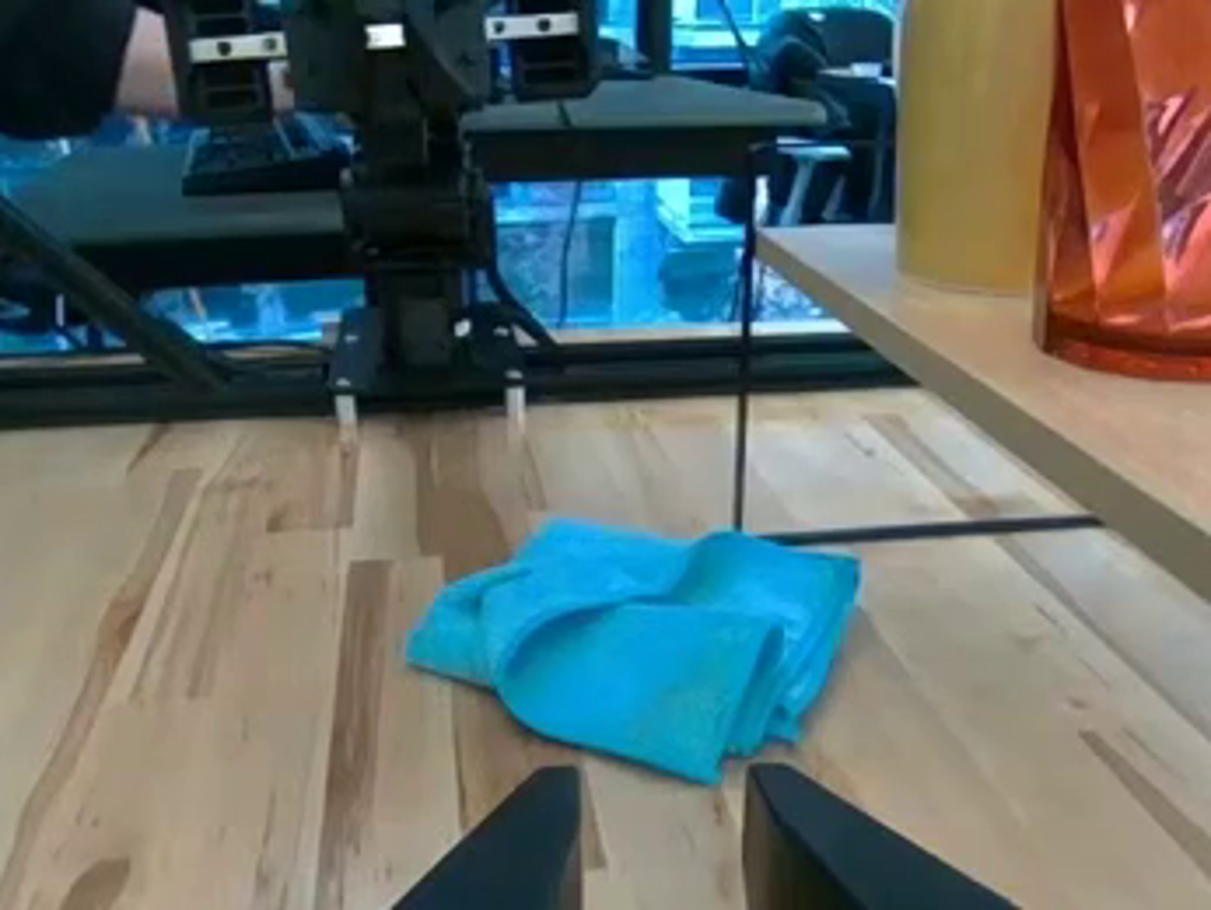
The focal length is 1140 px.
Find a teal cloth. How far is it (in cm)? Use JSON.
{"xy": [652, 645], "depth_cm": 41.3}
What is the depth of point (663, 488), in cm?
61.1
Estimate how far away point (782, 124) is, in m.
1.060
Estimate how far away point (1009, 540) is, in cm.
54.8
